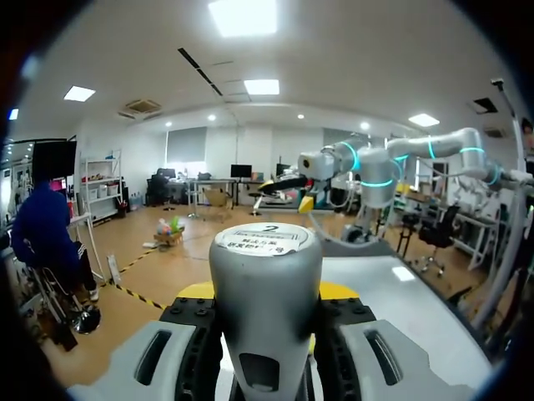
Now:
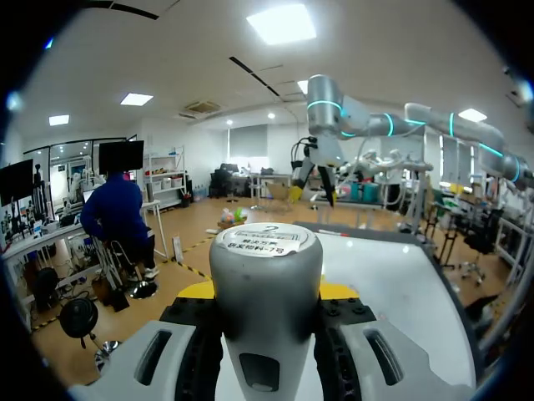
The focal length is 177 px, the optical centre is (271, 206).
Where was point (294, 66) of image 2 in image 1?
[246, 63]
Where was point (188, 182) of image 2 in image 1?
[125, 189]
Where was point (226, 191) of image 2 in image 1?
[163, 199]
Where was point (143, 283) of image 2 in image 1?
[85, 314]
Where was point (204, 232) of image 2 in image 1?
[142, 247]
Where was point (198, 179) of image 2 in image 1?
[135, 186]
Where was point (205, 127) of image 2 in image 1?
[144, 128]
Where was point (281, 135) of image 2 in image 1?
[220, 139]
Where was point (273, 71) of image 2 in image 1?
[220, 67]
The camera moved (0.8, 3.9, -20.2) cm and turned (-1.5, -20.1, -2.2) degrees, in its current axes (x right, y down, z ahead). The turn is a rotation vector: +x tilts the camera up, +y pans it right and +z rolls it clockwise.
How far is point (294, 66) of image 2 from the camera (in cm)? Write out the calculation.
Match in image 1: (246, 63)
Lens distortion: too large to triangulate
Estimated depth ≈ 204.6 cm
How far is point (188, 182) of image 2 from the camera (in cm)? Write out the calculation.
Match in image 1: (125, 189)
Lens distortion: too large to triangulate
Estimated depth ≈ 485.2 cm
